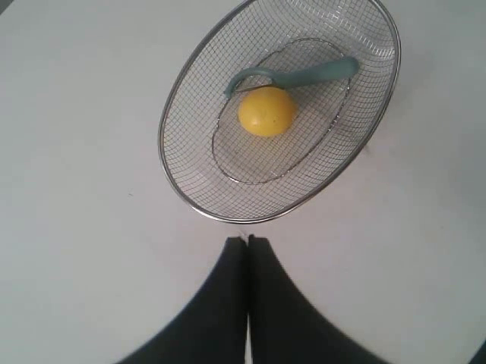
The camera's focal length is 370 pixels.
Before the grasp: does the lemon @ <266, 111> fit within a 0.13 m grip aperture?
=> yep
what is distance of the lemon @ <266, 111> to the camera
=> 15.9 in
